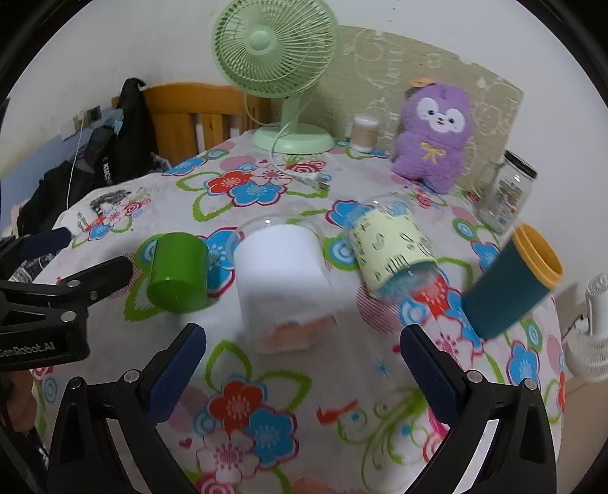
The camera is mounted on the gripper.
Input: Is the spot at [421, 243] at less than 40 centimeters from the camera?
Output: Yes
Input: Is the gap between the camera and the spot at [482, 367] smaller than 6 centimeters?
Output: No
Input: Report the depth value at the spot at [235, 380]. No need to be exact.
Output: Approx. 14 centimeters
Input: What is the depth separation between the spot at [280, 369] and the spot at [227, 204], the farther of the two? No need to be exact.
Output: Approx. 12 centimeters
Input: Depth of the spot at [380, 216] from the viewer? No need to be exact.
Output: Approx. 18 centimeters
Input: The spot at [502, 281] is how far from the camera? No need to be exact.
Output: Approx. 14 centimeters
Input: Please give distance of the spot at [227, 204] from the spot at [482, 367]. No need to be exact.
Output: Approx. 34 centimeters
